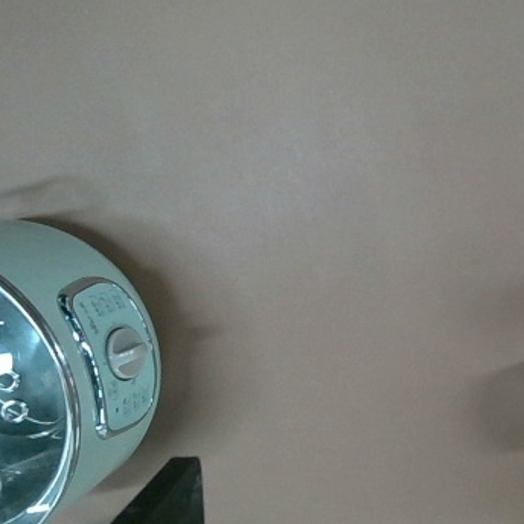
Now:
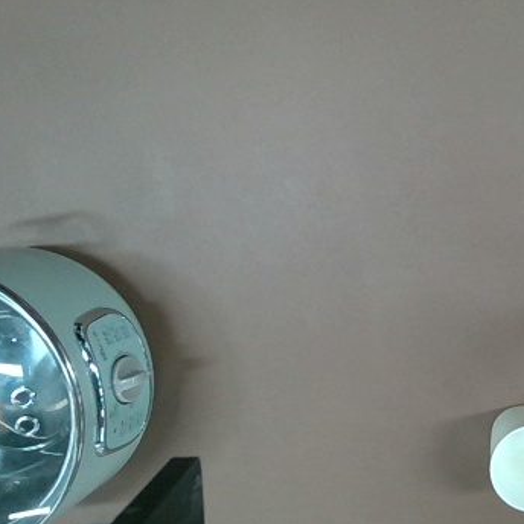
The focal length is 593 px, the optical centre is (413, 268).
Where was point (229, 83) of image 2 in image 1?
[206, 13]
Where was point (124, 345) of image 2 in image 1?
[118, 315]
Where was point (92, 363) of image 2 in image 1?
[82, 339]
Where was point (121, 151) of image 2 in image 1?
[97, 104]
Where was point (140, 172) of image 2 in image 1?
[121, 126]
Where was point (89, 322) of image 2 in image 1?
[74, 293]
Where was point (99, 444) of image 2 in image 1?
[101, 426]
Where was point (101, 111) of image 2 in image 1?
[70, 61]
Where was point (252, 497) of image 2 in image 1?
[278, 471]
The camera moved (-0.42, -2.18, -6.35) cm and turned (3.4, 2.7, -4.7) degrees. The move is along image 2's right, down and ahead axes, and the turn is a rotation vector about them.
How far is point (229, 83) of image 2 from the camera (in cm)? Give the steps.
In image 1: (206, 13)
Lens distortion: small
Corrected for the turn = (206, 13) rotated by (-3.4, -2.7, 4.7) degrees = (200, 33)
Parallax in y = 33 - 83 = -50 px
Pixels from centre = 33 - 268 = -235 px
Depth = (focal length * move down - pixels from centre * move ahead) / parallax = (593 * (-2.18) - (-235) * (-6.35)) / (-50) = (-1292.74 - 1492.25) / (-50) = -2784.99 / (-50) = 55.7 cm
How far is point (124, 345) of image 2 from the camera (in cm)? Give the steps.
In image 1: (118, 315)
Lens distortion: small
Corrected for the turn = (118, 315) rotated by (-3.4, -2.7, 4.7) degrees = (76, 326)
Parallax in x = 76 - 124 = -48 px
Pixels from centre = 76 - 413 = -337 px
Depth = (focal length * move right - pixels from centre * move ahead) / parallax = (593 * (-0.42) - (-337) * (-6.35)) / (-48) = (-249.06 - 2139.95) / (-48) = -2389.01 / (-48) = 49.8 cm
